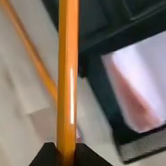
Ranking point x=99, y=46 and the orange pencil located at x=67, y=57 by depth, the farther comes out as point x=99, y=46.
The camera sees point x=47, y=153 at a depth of 9.0 cm.
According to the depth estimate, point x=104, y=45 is 25.5 cm from the camera.
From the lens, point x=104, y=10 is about 24.9 cm away.
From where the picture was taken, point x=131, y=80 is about 25.4 cm away.
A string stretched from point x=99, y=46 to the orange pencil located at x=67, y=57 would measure 16.3 cm.
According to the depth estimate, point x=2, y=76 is 27.2 cm from the camera.
